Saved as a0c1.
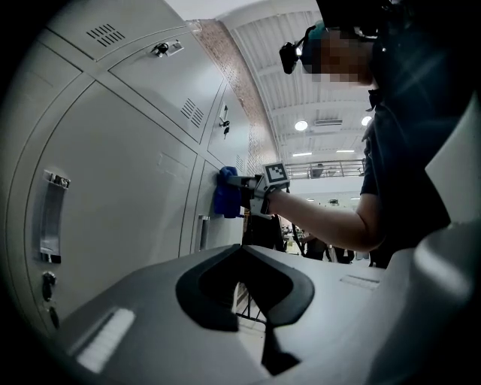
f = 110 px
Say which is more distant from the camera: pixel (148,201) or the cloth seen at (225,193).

cloth seen at (225,193)

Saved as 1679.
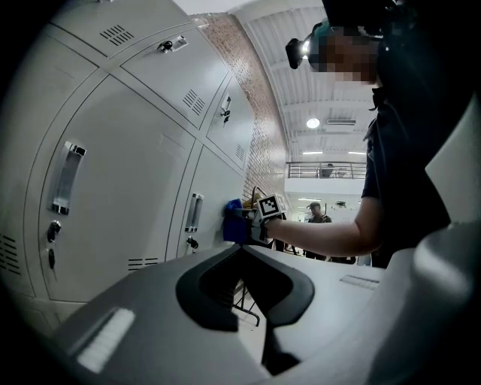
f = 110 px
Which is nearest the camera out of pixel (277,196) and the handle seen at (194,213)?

handle seen at (194,213)

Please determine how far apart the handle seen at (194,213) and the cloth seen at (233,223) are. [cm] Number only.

18.0

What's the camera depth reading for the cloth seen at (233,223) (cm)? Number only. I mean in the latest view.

43.1

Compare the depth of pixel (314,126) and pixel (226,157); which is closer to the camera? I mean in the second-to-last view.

pixel (226,157)

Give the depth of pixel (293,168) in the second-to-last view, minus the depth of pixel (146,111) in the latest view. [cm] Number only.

511.2

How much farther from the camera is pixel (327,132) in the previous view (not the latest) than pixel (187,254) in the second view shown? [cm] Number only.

374.4

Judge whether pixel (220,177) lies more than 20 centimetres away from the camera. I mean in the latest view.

yes

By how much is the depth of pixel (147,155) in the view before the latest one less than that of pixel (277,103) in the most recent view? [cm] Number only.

340.8

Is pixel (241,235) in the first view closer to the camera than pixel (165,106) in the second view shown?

no

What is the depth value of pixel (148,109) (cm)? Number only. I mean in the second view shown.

16.7

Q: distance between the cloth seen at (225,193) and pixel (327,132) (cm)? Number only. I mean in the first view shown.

601.0

